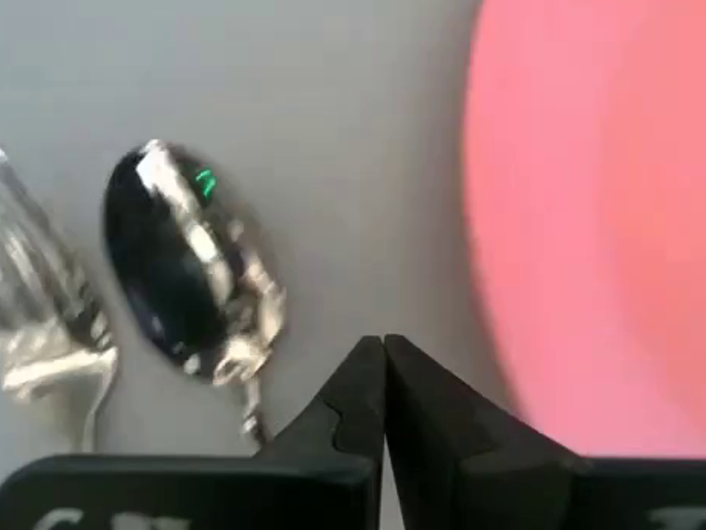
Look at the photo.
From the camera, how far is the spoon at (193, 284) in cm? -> 10.9 centimeters
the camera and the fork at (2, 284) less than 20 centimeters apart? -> Yes
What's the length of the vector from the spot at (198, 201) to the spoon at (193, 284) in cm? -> 1.9 centimeters
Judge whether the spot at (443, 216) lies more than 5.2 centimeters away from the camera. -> Yes
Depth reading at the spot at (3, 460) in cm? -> 10.7 centimeters
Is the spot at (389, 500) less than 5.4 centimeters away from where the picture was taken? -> No
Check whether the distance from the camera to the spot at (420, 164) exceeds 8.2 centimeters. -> Yes
